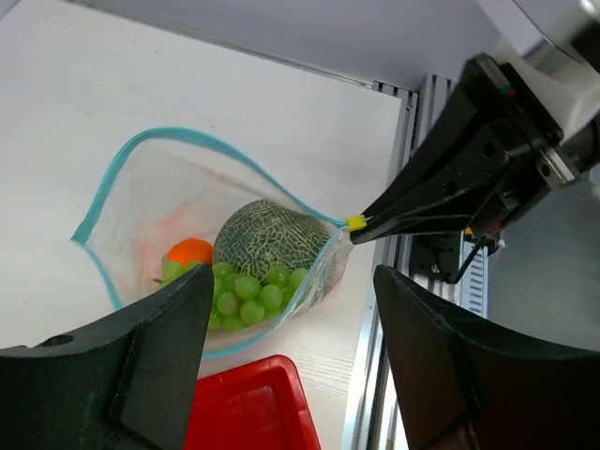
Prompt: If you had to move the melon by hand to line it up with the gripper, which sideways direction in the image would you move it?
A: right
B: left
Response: A

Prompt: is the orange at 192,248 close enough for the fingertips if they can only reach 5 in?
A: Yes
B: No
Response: B

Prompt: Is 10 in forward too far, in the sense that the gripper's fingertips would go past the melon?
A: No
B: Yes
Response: B

